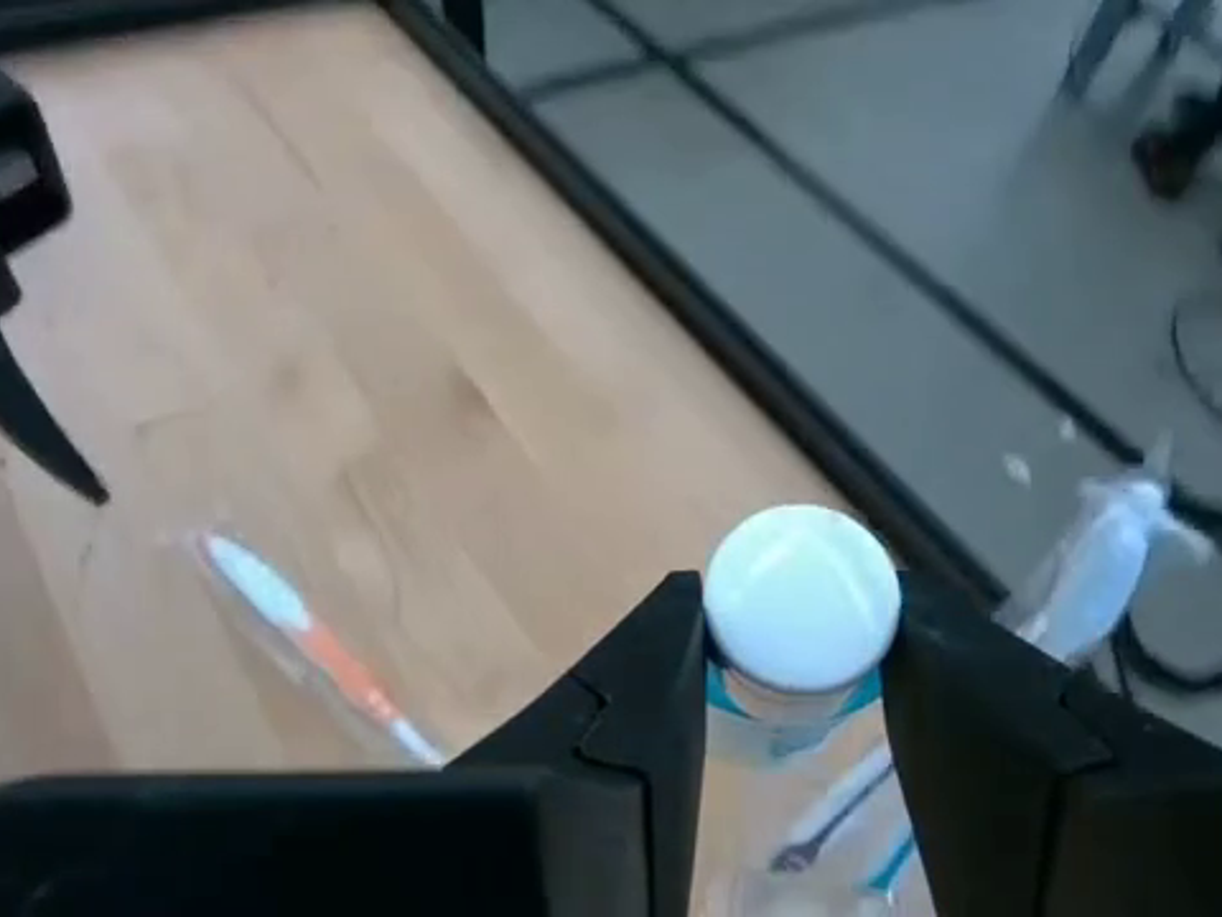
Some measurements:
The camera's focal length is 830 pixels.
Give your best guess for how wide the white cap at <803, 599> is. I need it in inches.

Roughly 0.9 in.

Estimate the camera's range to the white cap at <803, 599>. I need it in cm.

The white cap at <803, 599> sits about 9.3 cm away.

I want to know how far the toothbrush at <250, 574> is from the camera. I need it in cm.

That's 33.0 cm.

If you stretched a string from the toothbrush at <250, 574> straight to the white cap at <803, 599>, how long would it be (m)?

Roughly 0.308 m.

